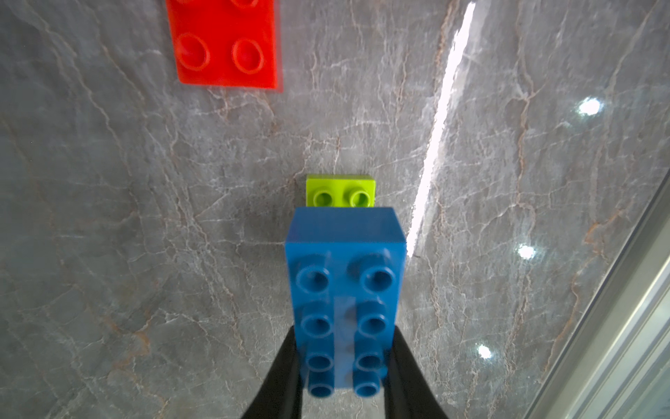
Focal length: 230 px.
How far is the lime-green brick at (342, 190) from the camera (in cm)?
10.5
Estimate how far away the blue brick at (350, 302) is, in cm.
6.8
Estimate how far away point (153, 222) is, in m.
0.102
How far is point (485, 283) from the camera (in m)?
0.144
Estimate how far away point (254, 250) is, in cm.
11.4
